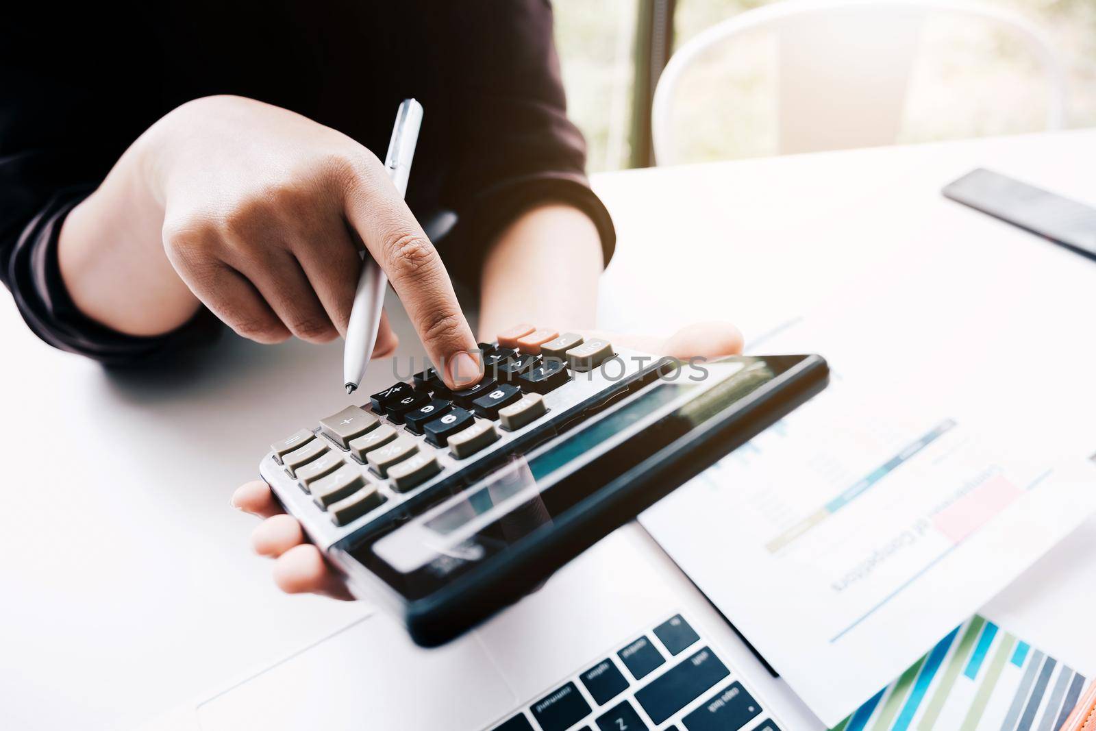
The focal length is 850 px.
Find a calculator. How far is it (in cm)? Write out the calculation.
Position in the image: (514, 465)
Edges: (308, 535), (825, 364)
Span in pixels = sqrt((825 - 308)**2 + (535 - 364)**2) = 545 px
Physical span ~ 16.6 cm
Depth = focal length * physical span / span in pixels = 850 * 16.6 / 545 = 25.9 cm
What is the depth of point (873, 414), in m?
0.350
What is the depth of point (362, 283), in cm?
29.6
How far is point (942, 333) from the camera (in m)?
0.412
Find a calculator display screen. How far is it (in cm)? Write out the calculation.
Position in the image: (556, 478)
Edges: (375, 573), (796, 356)
Span in pixels = sqrt((796 - 375)**2 + (573 - 356)**2) = 474 px
Physical span ~ 13.9 cm
Depth = focal length * physical span / span in pixels = 850 * 13.9 / 474 = 24.9 cm
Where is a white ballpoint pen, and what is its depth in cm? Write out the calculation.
Position in the image: (370, 268)
Edges: (348, 392), (411, 98)
Span in pixels = sqrt((411 - 348)**2 + (392 - 98)**2) = 301 px
Physical span ~ 10.5 cm
Depth = focal length * physical span / span in pixels = 850 * 10.5 / 301 = 29.7 cm
